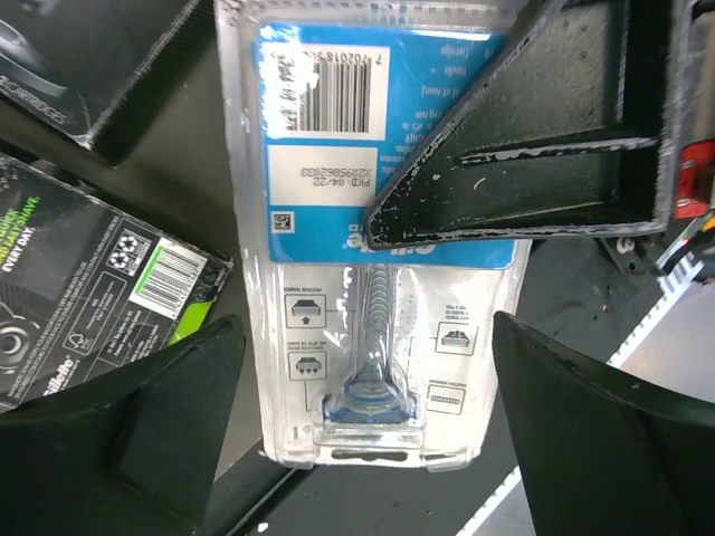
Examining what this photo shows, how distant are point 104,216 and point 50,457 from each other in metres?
0.158

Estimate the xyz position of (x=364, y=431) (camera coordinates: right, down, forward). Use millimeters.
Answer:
(1, 67, 178)

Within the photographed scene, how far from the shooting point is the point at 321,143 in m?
0.125

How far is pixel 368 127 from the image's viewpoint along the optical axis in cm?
12.3

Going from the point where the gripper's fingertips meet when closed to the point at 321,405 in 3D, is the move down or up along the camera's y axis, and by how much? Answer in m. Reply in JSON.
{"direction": "down", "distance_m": 0.036}

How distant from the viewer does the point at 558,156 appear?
11.8cm

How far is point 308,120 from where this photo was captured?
0.122 metres

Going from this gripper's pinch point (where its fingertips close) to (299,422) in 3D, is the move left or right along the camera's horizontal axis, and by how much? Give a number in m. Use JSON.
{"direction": "left", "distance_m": 0.027}

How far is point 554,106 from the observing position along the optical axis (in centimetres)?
11.3

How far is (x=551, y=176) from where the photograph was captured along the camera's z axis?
0.120 meters

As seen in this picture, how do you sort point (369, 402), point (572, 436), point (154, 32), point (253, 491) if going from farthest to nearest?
point (253, 491)
point (154, 32)
point (369, 402)
point (572, 436)

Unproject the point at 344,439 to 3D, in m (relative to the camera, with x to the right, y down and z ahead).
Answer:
(-0.008, 0.070, 0.180)

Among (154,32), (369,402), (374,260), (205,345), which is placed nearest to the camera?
(205,345)

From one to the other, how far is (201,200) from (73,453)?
20.7 centimetres

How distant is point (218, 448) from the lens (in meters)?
0.126

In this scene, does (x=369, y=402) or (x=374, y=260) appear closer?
(x=374, y=260)

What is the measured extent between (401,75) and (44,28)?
16.7cm

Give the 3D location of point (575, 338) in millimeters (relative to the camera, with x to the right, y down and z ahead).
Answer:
(165, 55, 337)

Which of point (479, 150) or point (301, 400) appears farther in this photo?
point (301, 400)

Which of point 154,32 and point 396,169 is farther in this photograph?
point 154,32

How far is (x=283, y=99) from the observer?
119 mm

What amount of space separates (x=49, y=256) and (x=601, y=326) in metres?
0.365

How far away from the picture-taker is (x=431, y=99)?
12.0 centimetres

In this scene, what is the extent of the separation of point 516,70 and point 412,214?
4.6 cm

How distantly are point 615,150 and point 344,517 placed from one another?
0.899 ft

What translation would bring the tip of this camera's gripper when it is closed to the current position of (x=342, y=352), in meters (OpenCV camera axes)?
(-0.009, 0.012, 0.016)

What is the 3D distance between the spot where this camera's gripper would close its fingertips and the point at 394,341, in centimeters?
2.0
